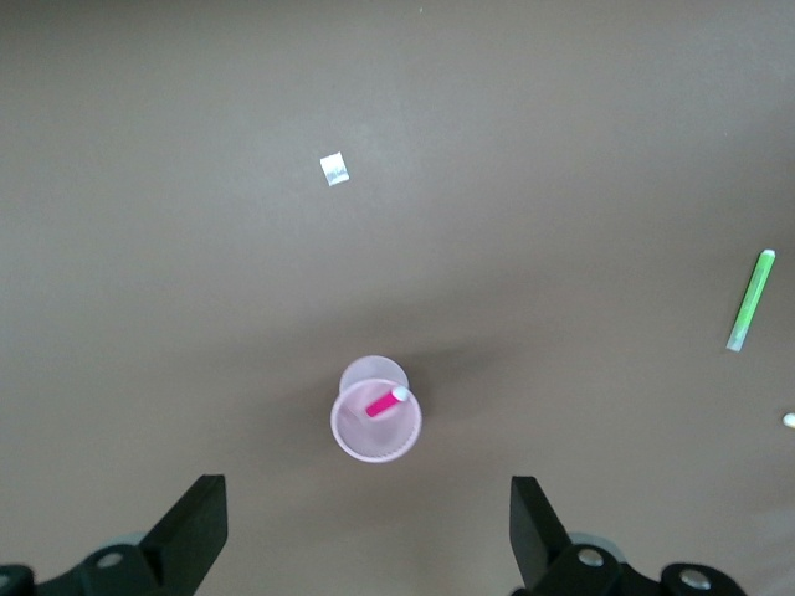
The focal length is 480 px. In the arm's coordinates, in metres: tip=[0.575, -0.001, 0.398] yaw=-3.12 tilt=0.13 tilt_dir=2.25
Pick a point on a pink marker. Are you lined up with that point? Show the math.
Pink marker: pixel (385, 401)
Going straight down, the gripper lands at: (364, 292)
Offset right in the picture ~ 0.017 m
Offset up in the picture ~ -0.104 m
Picture right, in the arm's axes = (cos(yaw), sin(yaw)) = (cos(-3.12), sin(-3.12)) = (-1.000, -0.022)
Picture up, in the arm's axes = (-sin(yaw), cos(yaw)) = (0.022, -1.000)
Move = offset right * picture right + offset up * picture up = 0.017 * (-1.000, -0.022) + (-0.104) * (0.022, -1.000) = (-0.019, 0.104) m
Target = tip + move = (0.575, -0.001) + (-0.019, 0.104) = (0.556, 0.103) m
Distance to move = sqrt((-0.019)**2 + 0.104**2) = 0.106 m
Lined up (within 0.02 m)? 0.106 >= 0.02, so no
